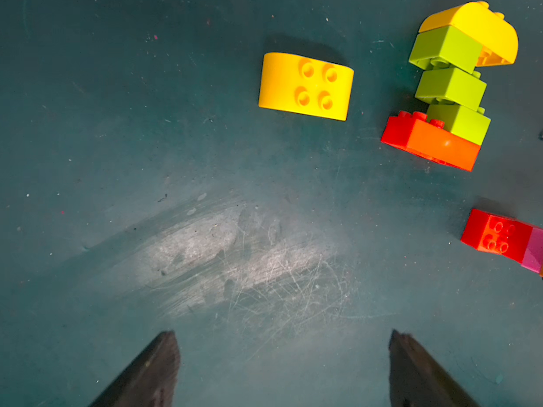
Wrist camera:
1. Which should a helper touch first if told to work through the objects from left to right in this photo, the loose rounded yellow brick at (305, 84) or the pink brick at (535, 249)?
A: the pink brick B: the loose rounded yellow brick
B
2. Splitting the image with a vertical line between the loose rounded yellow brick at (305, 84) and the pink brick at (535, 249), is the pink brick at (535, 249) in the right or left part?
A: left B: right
B
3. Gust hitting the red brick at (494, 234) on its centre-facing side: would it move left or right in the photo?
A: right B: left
A
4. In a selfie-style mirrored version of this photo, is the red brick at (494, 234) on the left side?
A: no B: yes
B
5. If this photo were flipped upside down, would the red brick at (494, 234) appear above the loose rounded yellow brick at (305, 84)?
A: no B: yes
B
